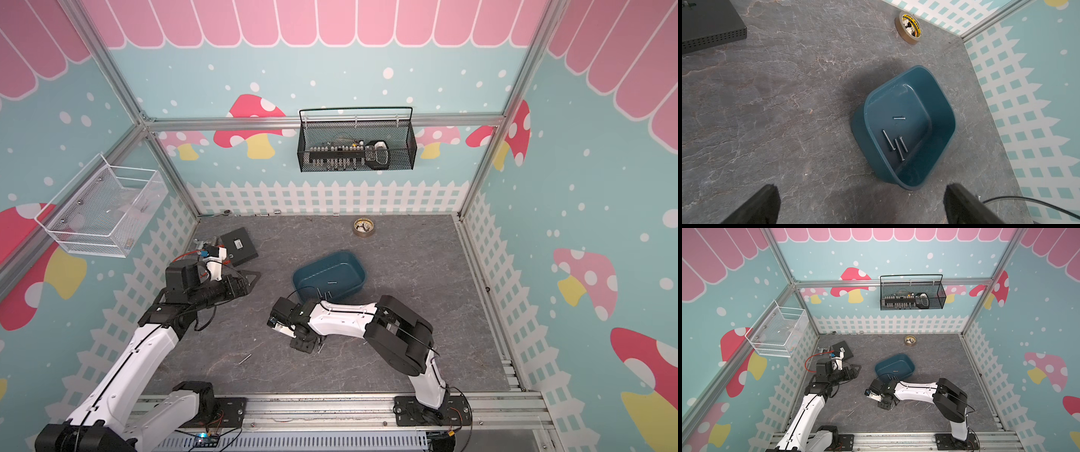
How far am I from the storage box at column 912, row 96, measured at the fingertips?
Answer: 374mm
